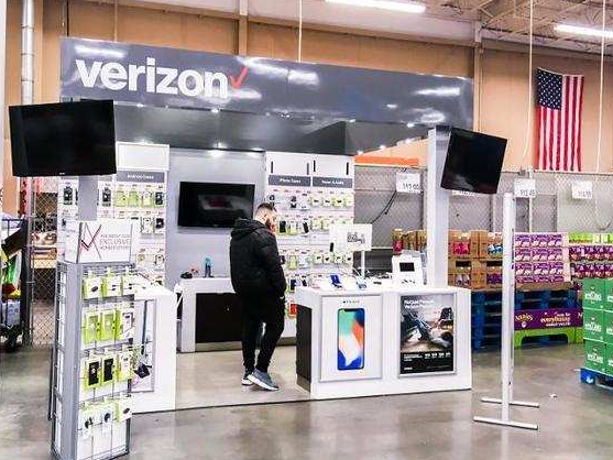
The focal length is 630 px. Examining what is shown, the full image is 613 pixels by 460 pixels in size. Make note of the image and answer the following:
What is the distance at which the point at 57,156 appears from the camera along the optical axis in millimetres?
4566

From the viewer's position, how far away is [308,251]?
871 cm

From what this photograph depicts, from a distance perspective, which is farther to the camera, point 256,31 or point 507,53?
point 507,53

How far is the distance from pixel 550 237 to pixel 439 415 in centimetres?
437

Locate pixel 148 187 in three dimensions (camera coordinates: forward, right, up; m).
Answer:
(8.06, -2.06, 0.55)

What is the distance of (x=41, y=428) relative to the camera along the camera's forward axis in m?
4.73

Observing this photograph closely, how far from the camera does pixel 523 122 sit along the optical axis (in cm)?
1506

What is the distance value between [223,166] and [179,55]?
344 centimetres

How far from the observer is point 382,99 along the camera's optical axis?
596cm

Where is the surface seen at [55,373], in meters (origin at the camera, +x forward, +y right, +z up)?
(4.29, -1.73, -0.99)

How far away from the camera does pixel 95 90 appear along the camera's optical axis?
16.3 ft

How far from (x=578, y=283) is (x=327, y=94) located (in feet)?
16.9

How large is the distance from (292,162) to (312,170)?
303 millimetres

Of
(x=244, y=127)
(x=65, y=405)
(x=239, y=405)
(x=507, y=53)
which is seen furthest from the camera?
(x=507, y=53)

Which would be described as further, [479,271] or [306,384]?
[479,271]

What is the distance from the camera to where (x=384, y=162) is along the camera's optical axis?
1270 centimetres

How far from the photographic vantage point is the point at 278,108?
5.59 m

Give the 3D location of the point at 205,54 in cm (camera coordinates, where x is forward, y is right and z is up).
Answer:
(528, -86, 150)

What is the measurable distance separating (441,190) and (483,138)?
68 centimetres

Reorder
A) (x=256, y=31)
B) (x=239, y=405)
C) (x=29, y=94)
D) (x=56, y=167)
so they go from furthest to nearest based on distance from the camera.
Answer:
(x=256, y=31)
(x=29, y=94)
(x=239, y=405)
(x=56, y=167)

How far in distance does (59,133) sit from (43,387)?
2681 mm

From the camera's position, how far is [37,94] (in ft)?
36.6

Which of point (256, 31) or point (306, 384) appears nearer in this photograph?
point (306, 384)
